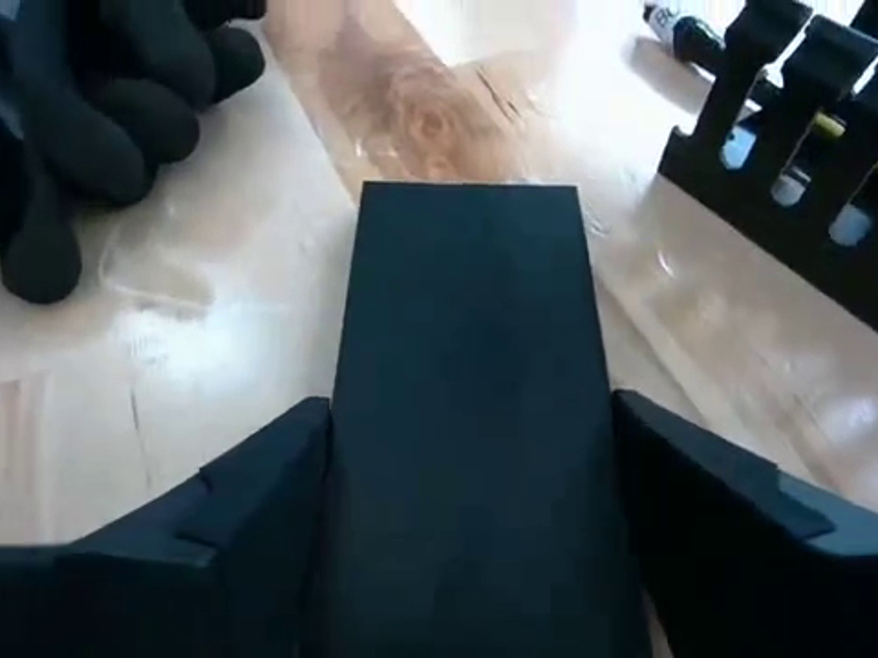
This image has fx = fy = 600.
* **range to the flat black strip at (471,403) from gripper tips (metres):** 0.01
